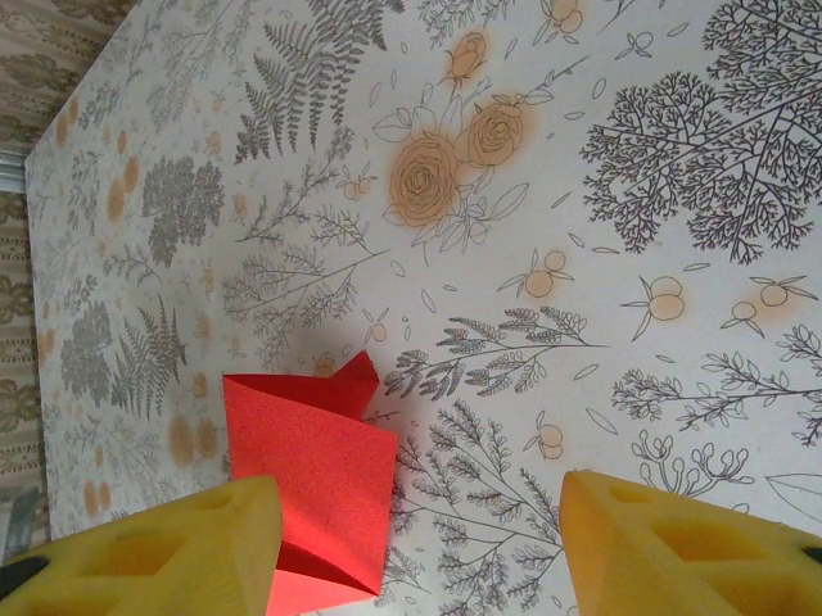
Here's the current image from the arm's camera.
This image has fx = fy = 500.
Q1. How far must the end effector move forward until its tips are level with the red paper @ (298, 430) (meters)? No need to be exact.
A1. 0.11

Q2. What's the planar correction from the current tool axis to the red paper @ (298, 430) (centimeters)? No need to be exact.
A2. left: 5 / down: 7

